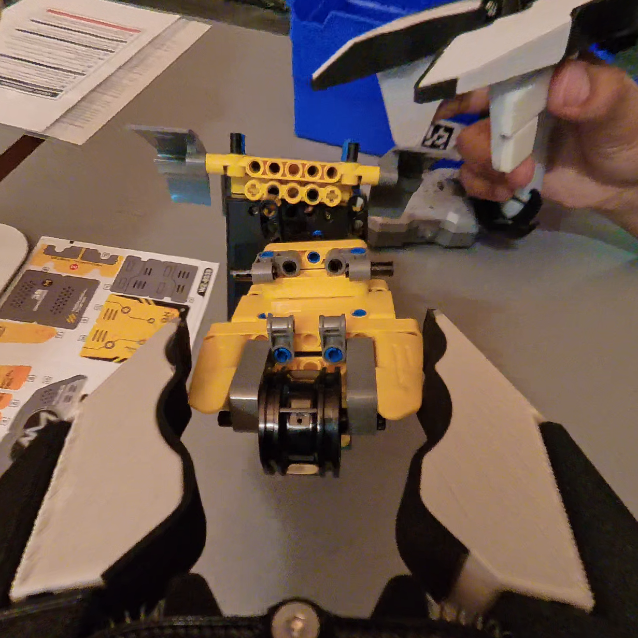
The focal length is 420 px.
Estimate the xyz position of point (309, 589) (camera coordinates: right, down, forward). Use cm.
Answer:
(-0.5, 12.8, 18.1)

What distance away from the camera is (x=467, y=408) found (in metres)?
0.09

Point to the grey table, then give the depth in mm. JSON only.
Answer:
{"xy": [559, 350], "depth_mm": 292}

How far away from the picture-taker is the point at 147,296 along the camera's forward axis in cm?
27.7

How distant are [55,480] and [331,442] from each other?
0.202 feet

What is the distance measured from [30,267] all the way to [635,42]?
1.206 ft

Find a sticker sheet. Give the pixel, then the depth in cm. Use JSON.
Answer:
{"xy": [37, 350], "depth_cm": 24.1}

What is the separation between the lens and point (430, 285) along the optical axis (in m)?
0.32

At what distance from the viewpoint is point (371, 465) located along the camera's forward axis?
8.78 inches

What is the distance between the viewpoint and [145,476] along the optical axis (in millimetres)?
73

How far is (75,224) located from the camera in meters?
0.31

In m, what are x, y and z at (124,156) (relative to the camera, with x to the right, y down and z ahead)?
(-0.167, -0.134, 0.368)

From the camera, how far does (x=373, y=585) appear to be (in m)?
0.18

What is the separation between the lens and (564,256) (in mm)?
354

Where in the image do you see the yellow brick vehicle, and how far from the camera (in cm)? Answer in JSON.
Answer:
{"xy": [303, 360], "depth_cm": 13.2}
